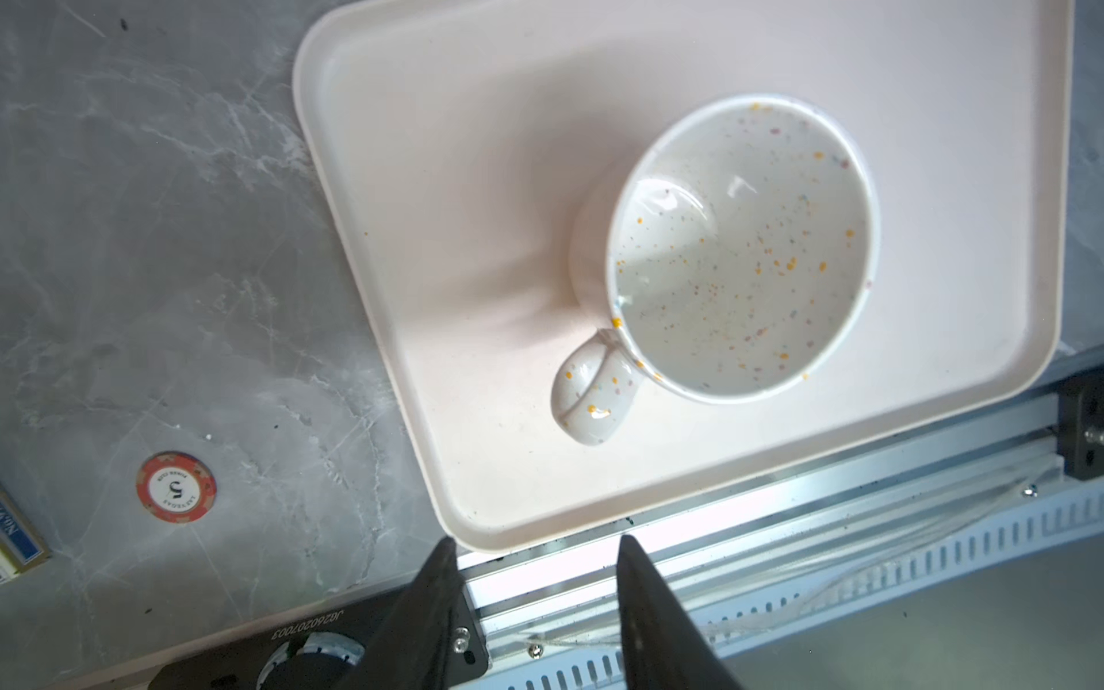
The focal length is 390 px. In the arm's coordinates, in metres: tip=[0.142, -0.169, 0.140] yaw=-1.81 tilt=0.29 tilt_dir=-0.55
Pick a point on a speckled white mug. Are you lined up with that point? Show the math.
Speckled white mug: pixel (726, 233)
Where the gripper would land: (513, 388)
Gap right in the image ≈ 0.111 m
Gap up in the image ≈ 0.080 m
Image right, in the arm's axes = (cos(yaw), sin(yaw)) = (cos(-1.81), sin(-1.81)) = (-0.237, -0.972)
Image up, in the arm's axes = (-sin(yaw), cos(yaw)) = (0.972, -0.237)
Move = gap right × image right + gap up × image up = 0.111 × (-0.237, -0.972) + 0.080 × (0.972, -0.237) = (0.051, -0.127) m
Goal = tip + move = (0.142, -0.169) + (0.051, -0.127) = (0.193, -0.296) m
Distance to move = √(0.051² + (-0.127)²) = 0.137 m
Lined up (within 0.02 m)? 0.137 ≥ 0.02, so no
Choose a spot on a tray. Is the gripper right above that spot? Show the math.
Tray: pixel (469, 108)
Where the gripper would land: (513, 388)
Gap right in the image ≈ -0.020 m
Gap up in the image ≈ 0.136 m
Image right, in the arm's axes = (cos(yaw), sin(yaw)) = (cos(-1.81), sin(-1.81)) = (-0.237, -0.972)
Image up, in the arm's axes = (-sin(yaw), cos(yaw)) = (0.972, -0.237)
Move = gap right × image right + gap up × image up = -0.020 × (-0.237, -0.972) + 0.136 × (0.972, -0.237) = (0.137, -0.013) m
Goal = tip + move = (0.142, -0.169) + (0.137, -0.013) = (0.279, -0.182) m
Distance to move = √(0.137² + (-0.013)²) = 0.138 m
Lined up (within 0.02 m)? 0.138 ≥ 0.02, so no
